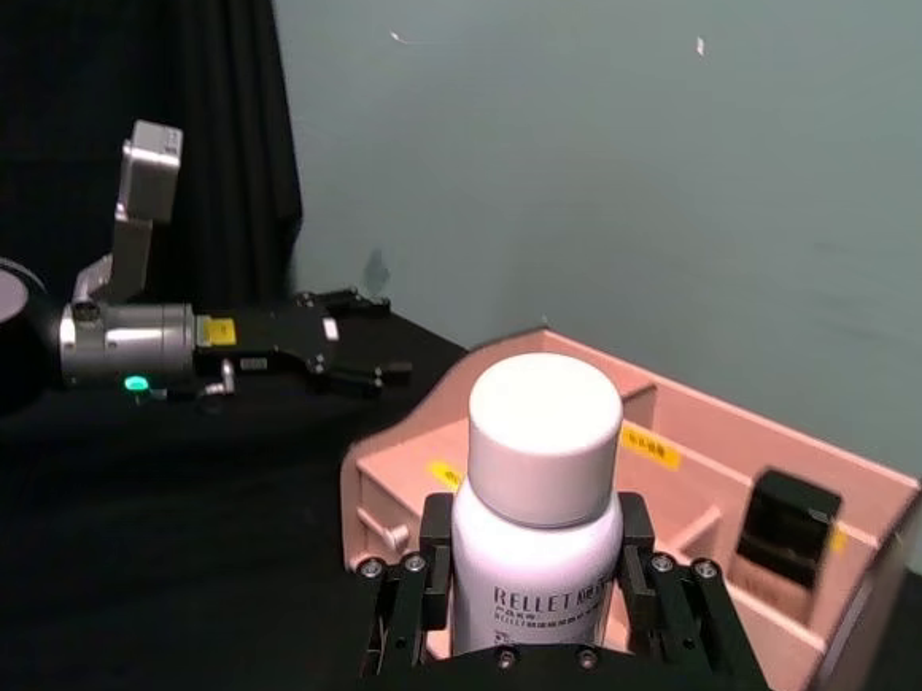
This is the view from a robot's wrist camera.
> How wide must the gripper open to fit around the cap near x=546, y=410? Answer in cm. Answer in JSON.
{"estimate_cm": 3.1}
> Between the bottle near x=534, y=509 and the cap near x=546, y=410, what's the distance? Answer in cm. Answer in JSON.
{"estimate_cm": 2.0}
